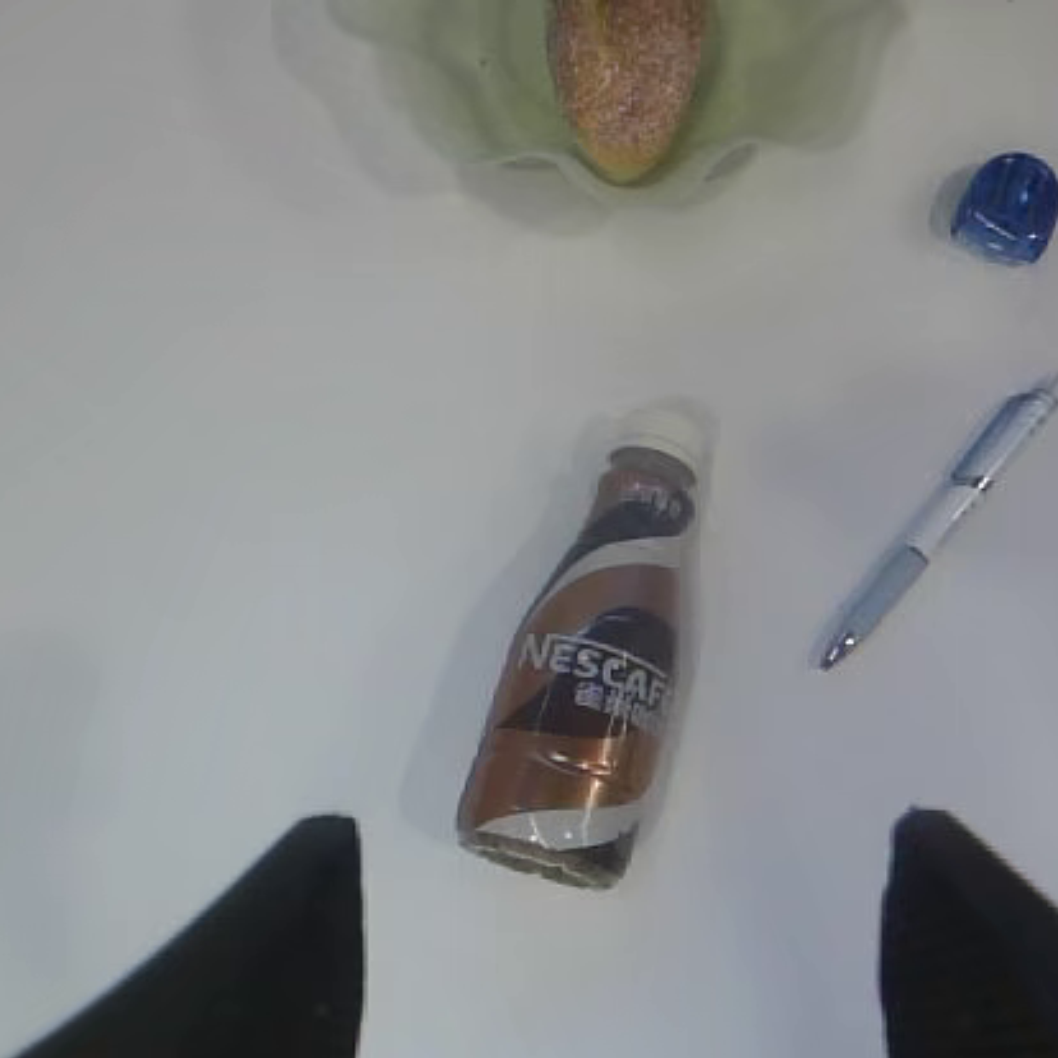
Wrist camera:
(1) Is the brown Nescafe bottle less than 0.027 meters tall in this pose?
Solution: Nope.
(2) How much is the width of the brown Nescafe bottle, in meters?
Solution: Roughly 0.053 meters.
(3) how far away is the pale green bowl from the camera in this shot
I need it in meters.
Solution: Roughly 0.518 meters.
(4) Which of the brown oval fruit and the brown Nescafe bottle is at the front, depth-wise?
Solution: The brown Nescafe bottle.
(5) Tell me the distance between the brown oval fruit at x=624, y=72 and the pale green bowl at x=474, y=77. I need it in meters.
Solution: Roughly 0.086 meters.
